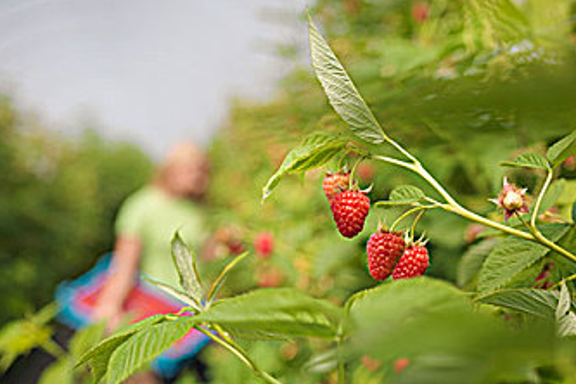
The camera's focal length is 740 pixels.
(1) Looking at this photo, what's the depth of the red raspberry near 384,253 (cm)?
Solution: 40.9 centimeters.
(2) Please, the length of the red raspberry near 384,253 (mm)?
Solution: 27 millimeters.
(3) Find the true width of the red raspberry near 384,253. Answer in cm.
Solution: 1.8 centimeters.
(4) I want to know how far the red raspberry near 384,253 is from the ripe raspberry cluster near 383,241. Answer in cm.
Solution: 0.7 centimeters.
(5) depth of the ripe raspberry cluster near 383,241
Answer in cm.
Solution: 40.8 centimeters.
